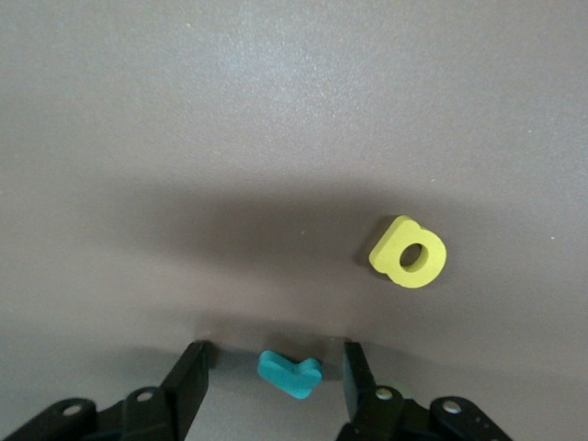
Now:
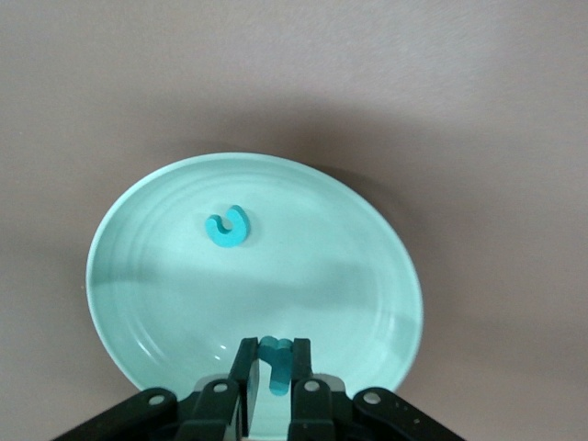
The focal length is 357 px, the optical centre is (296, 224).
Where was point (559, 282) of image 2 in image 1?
[0, 37]
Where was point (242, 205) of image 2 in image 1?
out of view
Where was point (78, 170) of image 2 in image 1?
out of view
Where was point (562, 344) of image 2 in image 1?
[55, 164]
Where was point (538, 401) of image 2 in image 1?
[62, 282]
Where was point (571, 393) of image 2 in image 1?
[104, 262]
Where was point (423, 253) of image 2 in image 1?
out of view
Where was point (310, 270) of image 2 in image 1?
out of view
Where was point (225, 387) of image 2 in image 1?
on the gripper
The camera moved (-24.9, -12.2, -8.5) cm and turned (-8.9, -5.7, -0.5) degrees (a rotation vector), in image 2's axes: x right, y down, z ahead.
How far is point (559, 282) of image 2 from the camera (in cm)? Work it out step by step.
Same point in image 1: (0, 37)
Lens distortion: small
Without the rotation = (0, 37) rotated by (8.9, 5.7, 0.5) degrees = (33, -25)
Shift in x = 33 − 559 = -526 px
Pixels from centre = 33 − 296 = -263 px
Depth = (focal length × move right − pixels from centre × move ahead) / shift = (357 × (-24.9) − (-263) × (-8.5)) / (-526) = (-8889.3 − 2235.5) / (-526) = -11124.8 / (-526) = 21.1 cm
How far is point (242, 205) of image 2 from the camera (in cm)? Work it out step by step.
Same point in image 1: out of view, so can't triangulate
Depth by eye ≈ 20.4 cm
